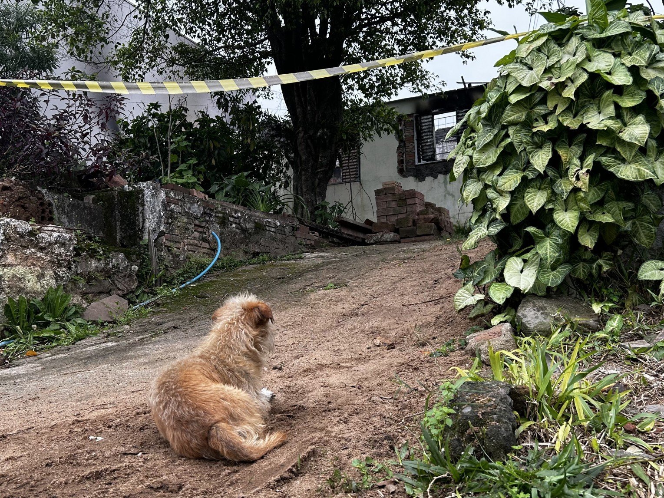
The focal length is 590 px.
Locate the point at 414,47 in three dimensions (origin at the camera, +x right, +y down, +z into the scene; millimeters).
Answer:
(1767, -4330, 12818)

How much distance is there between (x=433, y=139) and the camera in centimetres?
1691

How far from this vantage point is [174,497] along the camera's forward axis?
2.52 m

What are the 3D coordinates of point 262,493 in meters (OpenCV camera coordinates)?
(-0.29, 1.02, 2.45)

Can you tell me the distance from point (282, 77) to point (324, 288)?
8.19ft

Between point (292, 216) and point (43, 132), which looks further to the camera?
point (292, 216)

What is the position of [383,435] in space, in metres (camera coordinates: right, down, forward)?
(0.24, 0.87, 2.78)

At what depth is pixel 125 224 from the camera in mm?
8221

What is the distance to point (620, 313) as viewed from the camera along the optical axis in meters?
3.88

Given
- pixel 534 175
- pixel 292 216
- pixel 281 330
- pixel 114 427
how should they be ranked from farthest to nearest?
pixel 292 216
pixel 281 330
pixel 534 175
pixel 114 427

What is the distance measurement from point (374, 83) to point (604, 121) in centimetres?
993

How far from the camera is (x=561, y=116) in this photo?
3977 millimetres

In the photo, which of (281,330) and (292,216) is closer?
(281,330)

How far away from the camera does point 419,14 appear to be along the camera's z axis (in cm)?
1177

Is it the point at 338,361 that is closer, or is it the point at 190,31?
the point at 338,361

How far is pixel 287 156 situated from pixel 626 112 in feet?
33.1

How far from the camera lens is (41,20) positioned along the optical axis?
10631 millimetres

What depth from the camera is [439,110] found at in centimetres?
1657

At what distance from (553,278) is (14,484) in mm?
3295

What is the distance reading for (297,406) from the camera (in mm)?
3416

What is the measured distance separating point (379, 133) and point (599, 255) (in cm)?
1041

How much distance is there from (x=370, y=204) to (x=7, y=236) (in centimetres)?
1202

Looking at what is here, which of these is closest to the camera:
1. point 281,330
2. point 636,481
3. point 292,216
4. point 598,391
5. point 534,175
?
point 636,481
